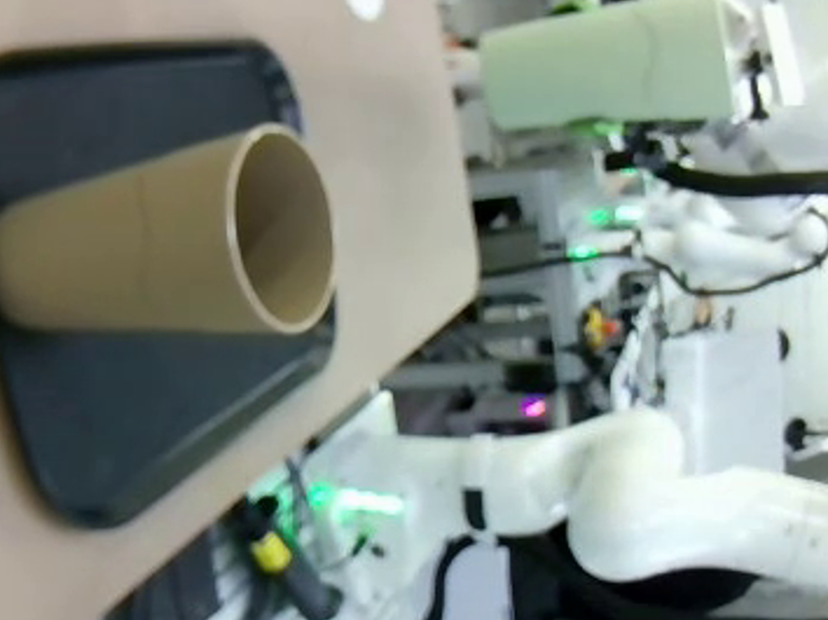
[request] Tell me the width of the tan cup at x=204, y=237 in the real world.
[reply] 0.072 meters.
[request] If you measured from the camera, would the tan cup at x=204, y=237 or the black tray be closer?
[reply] The tan cup.
